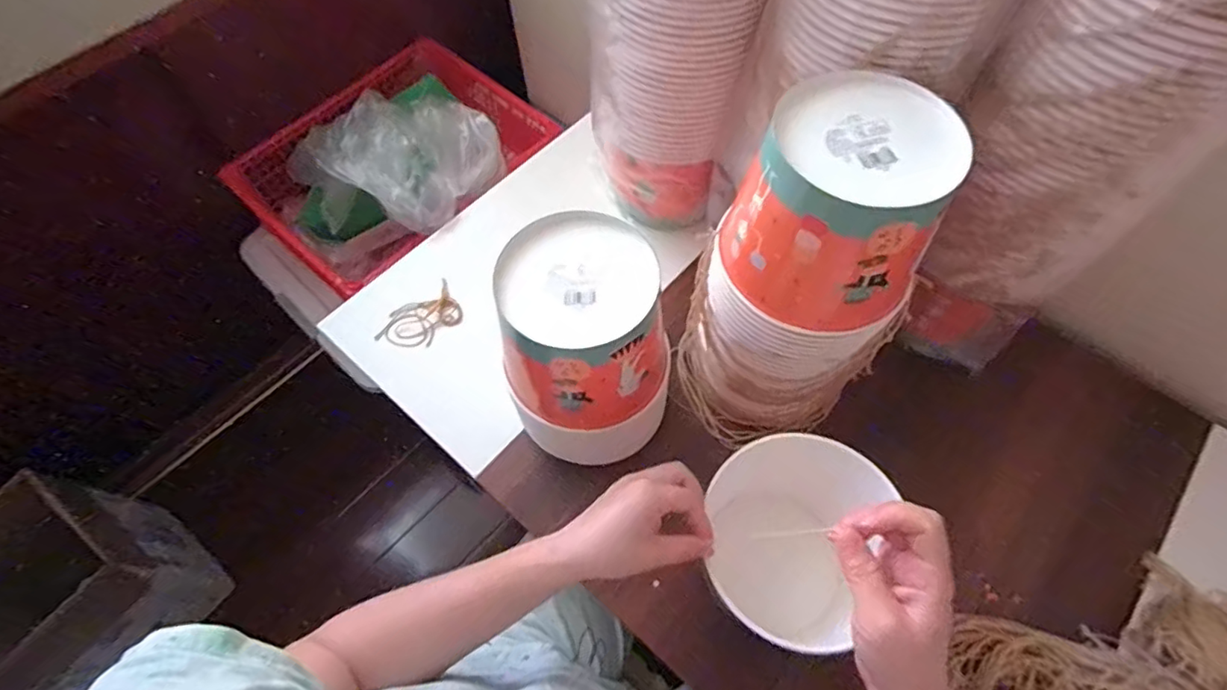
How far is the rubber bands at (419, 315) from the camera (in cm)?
69.7
